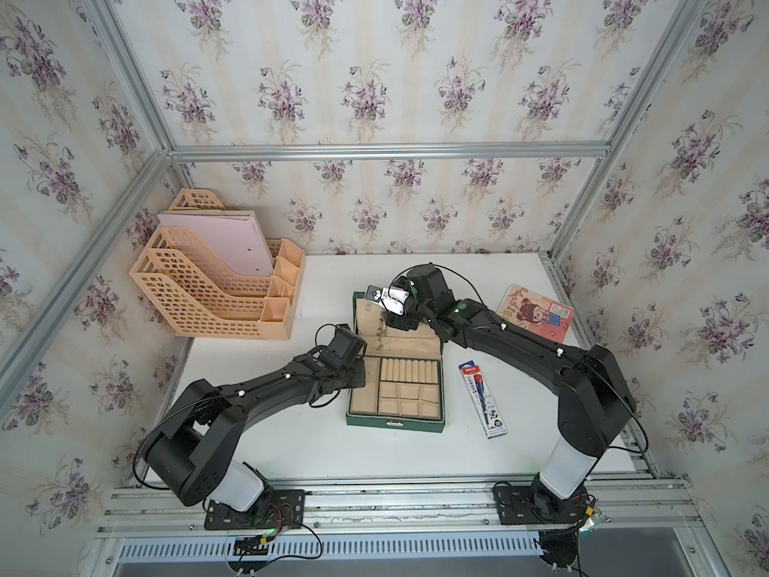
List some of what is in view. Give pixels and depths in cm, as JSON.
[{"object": "peach plastic file organizer", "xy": [181, 278], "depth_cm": 95.9}, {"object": "boxed pen pack", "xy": [493, 425], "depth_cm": 84.8}, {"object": "pink folder in organizer", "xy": [241, 248], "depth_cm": 97.0}]
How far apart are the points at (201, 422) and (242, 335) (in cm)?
53.2
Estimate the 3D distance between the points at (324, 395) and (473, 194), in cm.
78.5
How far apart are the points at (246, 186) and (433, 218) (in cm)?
59.7
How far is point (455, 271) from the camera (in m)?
0.71
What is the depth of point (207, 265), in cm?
101.8
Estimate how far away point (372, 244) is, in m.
1.24
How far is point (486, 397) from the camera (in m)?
0.89
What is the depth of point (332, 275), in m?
1.19
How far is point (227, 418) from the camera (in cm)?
44.2
